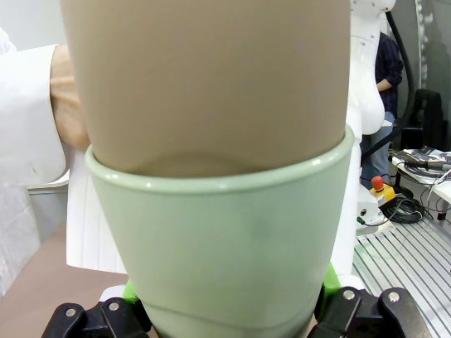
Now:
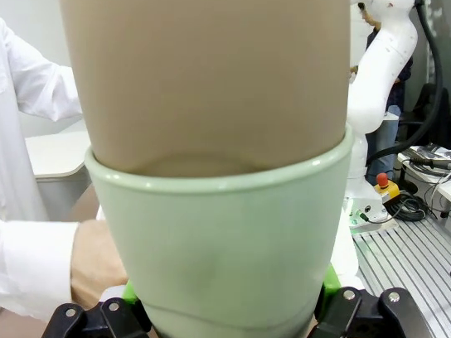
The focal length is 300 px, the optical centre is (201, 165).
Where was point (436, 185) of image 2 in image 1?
[432, 186]
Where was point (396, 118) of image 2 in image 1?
[390, 124]
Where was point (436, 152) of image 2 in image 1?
[431, 155]
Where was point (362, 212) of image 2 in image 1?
[358, 216]
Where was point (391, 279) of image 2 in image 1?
[390, 280]
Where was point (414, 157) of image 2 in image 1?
[408, 160]
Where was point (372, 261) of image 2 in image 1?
[370, 263]
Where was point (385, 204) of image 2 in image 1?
[380, 207]
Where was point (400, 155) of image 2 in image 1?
[394, 159]
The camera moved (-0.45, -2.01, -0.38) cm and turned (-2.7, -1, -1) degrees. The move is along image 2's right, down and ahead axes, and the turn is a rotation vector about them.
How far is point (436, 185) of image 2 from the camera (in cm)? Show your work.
Match in image 1: (432, 186)
Lens distortion: too large to triangulate
Estimated depth ≈ 76.0 cm
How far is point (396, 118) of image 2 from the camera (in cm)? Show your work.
Match in image 1: (390, 124)
Lens distortion: too large to triangulate
Estimated depth ≈ 176.0 cm
